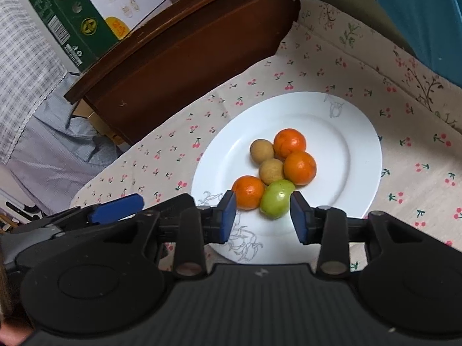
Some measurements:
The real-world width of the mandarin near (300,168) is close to 29 millimetres.
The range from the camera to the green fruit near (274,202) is 204 millimetres.
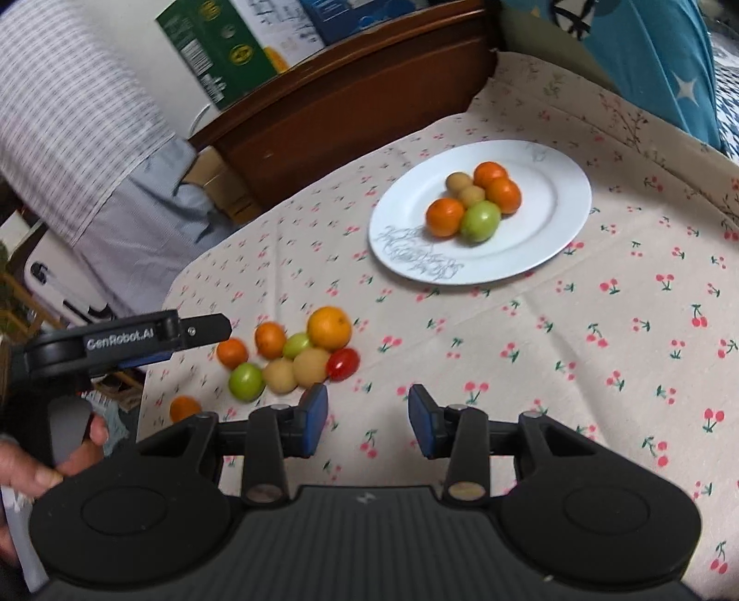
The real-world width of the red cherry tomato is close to 25 millimetres.
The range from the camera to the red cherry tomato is 232 millimetres.
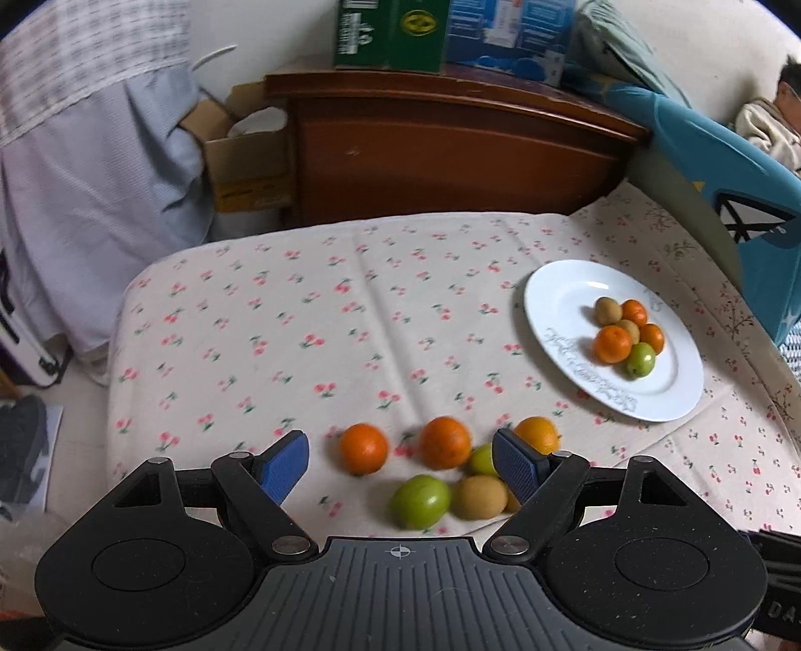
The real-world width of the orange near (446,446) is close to 31 millimetres.
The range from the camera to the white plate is 347 millimetres.
